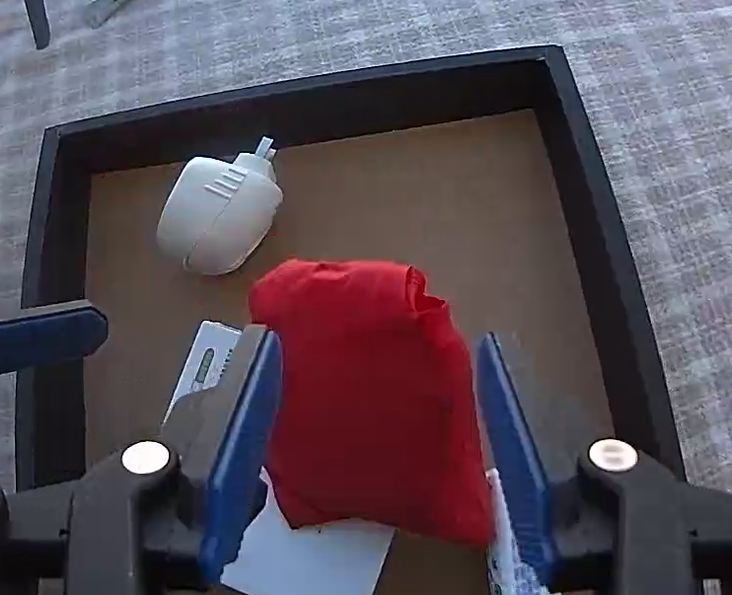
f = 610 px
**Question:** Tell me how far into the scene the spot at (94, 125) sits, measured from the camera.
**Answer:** 33 cm.

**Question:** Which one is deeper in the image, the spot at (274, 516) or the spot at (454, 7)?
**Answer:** The spot at (454, 7).

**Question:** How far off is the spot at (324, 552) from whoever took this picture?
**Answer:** 26 cm.

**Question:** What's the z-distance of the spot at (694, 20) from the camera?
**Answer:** 38 cm.

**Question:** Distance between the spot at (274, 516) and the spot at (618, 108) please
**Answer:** 32 cm.

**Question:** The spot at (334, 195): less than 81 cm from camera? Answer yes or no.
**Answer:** Yes.

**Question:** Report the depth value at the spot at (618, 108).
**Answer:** 36 cm.

